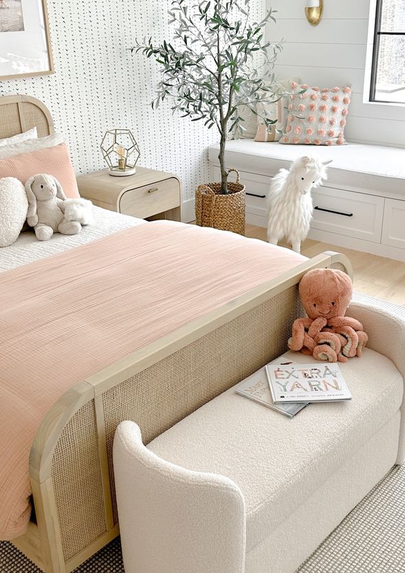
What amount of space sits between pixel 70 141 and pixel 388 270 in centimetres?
199

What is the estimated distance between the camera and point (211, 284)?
2.30 m

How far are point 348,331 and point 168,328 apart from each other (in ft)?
2.03

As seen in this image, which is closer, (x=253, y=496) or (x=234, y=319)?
(x=253, y=496)

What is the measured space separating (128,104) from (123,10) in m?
0.52

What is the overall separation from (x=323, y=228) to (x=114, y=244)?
1967mm

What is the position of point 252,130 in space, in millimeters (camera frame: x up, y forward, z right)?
(1160, 4938, 375)

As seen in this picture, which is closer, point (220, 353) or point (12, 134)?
point (220, 353)

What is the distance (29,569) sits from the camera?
1.90 meters

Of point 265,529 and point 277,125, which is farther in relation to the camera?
point 277,125

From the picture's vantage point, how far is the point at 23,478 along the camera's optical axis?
158 cm

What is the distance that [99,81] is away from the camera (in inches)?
149

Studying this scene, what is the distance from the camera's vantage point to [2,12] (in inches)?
126

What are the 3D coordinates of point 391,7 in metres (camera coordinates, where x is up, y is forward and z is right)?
(1.85, 4.43, 1.25)

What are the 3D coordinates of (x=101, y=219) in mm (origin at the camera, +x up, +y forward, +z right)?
(314, 3127, -479)

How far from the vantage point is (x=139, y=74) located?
13.2 feet

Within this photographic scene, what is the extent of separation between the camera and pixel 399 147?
451 cm

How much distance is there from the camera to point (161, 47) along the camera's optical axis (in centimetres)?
399

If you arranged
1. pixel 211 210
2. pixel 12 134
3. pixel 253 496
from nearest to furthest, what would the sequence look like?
pixel 253 496, pixel 12 134, pixel 211 210

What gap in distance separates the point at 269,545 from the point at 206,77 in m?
3.18

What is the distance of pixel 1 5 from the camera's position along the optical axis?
126 inches

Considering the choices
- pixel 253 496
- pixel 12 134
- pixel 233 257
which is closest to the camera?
pixel 253 496

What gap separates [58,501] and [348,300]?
45.3 inches
